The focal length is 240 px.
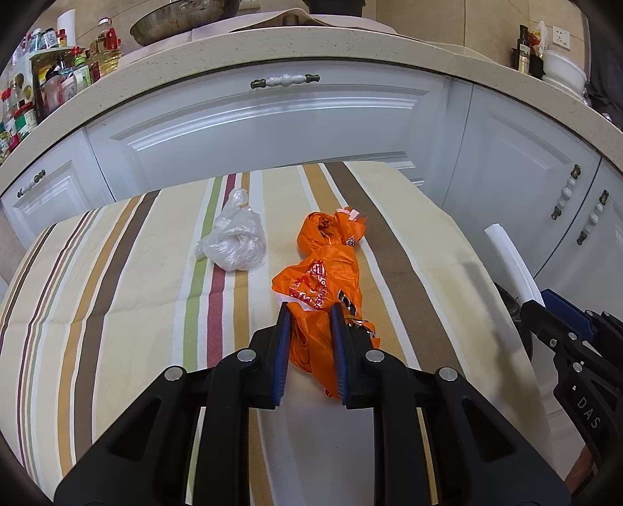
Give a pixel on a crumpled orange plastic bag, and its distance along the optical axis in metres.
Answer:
(323, 280), 0.131 metres

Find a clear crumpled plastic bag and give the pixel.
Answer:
[234,241]

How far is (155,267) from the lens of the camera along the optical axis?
7.87 inches

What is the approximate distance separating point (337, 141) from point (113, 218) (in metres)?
0.438

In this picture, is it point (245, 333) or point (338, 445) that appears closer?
point (338, 445)

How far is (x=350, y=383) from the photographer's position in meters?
0.069

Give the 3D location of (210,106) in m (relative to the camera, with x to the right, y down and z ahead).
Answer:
(-0.175, -0.247, 0.328)

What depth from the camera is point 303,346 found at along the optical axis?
0.370 feet

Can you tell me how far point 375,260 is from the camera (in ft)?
0.652

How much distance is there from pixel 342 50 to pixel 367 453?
1.662 ft

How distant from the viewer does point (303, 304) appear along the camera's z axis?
12.1 cm

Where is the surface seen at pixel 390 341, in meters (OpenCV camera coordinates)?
(0.052, 0.060, 0.148)

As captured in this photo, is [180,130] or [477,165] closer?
[180,130]

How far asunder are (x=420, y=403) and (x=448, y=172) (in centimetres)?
64.8

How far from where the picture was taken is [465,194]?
1.700 feet

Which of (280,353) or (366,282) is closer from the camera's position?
(280,353)

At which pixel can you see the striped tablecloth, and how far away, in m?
(117, 272), 0.195 m

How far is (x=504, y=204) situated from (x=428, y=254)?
1.291 feet

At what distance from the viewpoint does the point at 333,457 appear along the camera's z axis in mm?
98

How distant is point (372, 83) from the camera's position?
0.381 metres
